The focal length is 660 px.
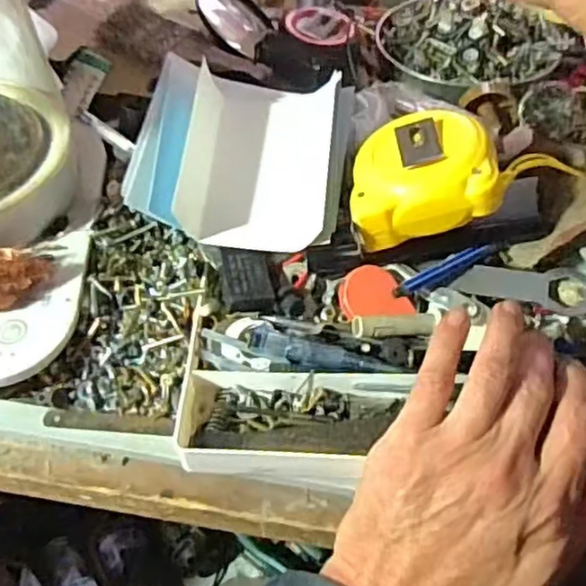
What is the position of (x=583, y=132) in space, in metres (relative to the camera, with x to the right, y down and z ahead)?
(0.204, -0.113, 0.462)

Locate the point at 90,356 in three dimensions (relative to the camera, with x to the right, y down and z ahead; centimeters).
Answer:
(-11.5, 3.6, 37.4)

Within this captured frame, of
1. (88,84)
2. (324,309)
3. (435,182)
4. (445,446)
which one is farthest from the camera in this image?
(88,84)

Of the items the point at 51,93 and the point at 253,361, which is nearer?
the point at 253,361

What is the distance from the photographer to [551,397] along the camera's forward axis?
303mm

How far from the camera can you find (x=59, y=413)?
35.7cm

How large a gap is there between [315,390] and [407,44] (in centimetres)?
28.8

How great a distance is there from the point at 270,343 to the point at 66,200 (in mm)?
175

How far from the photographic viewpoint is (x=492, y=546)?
0.908ft

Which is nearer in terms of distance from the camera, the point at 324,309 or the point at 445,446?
the point at 445,446

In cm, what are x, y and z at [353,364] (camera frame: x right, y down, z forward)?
(3.2, 3.7, 34.3)

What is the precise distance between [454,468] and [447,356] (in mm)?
53

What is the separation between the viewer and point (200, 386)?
345 mm

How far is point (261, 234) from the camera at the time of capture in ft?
1.260

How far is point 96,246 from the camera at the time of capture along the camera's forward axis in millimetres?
402

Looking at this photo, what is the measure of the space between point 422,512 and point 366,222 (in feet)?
0.479

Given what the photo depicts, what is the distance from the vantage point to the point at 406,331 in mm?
354

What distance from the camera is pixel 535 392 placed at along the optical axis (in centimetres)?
29.7

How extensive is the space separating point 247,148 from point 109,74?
0.153 m

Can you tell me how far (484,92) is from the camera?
1.477 ft

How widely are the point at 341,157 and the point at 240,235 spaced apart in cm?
7.4

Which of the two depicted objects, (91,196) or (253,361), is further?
(91,196)

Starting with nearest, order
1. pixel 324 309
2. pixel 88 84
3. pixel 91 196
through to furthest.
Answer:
pixel 324 309 < pixel 91 196 < pixel 88 84
